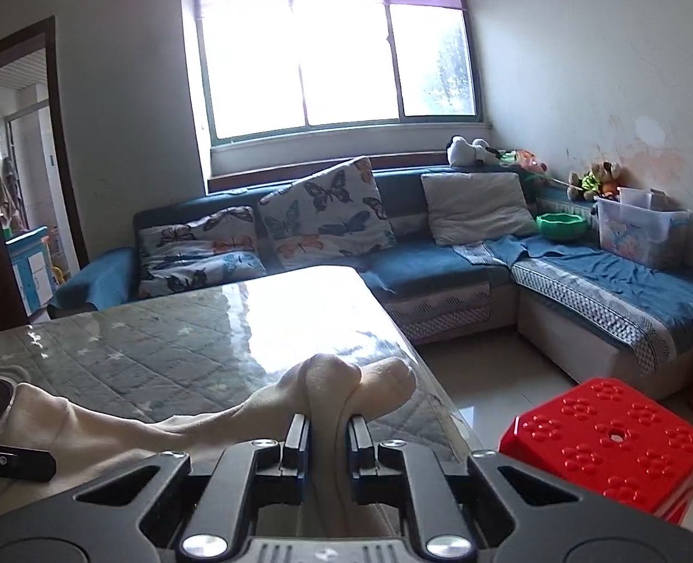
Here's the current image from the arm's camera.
Assess if the surface at (550, 193) is at a larger distance from the camera than the surface at (62, 230). Yes or no?

No.

What distance is the surface at (354, 4) from the camera at?

2.63 m.

Quick one: depth of the surface at (528, 78)?

2.36 m.

Identify the one closer to the camera: the surface at (226, 378) or the surface at (277, 135).

The surface at (226, 378).

From where this photo was taken, how far away is the surface at (116, 41)?

1.78 m.

